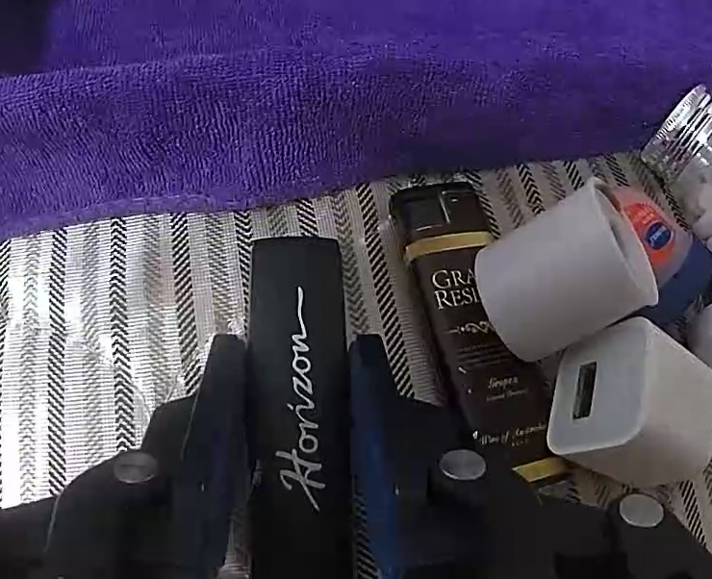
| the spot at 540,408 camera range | 12.1 centimetres |
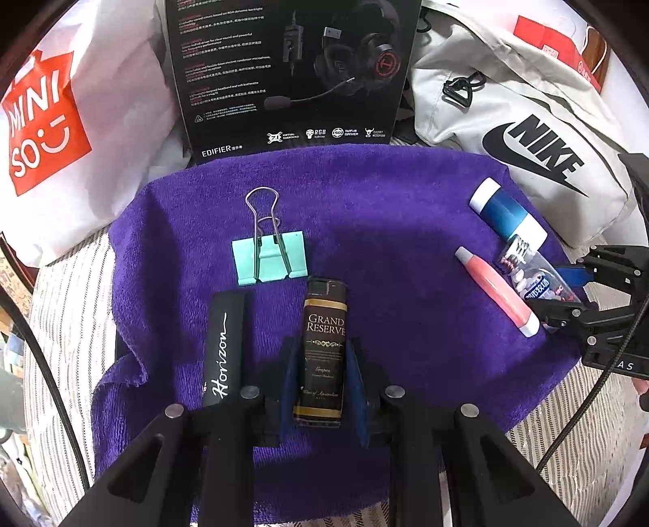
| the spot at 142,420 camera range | 7.8 centimetres |
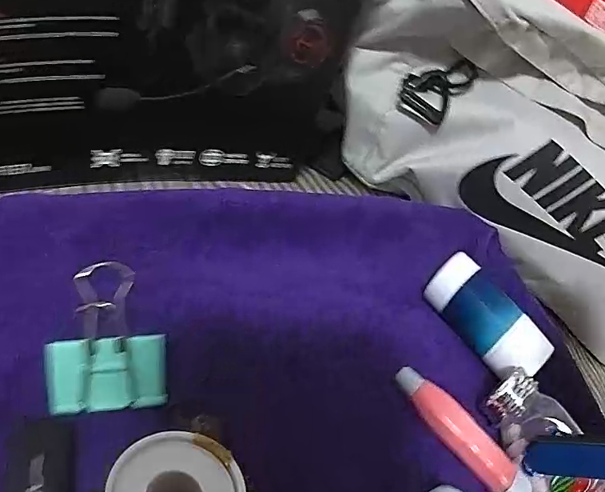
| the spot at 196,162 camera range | 28.4 centimetres |
